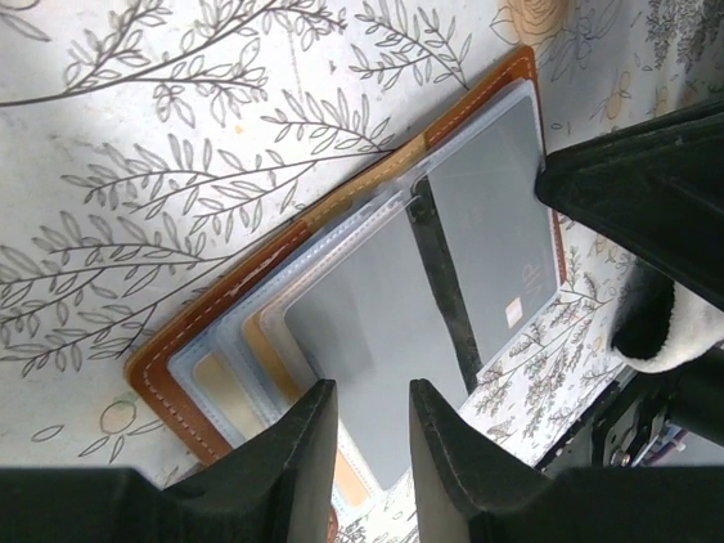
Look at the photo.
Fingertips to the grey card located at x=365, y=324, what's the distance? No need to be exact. 2 cm
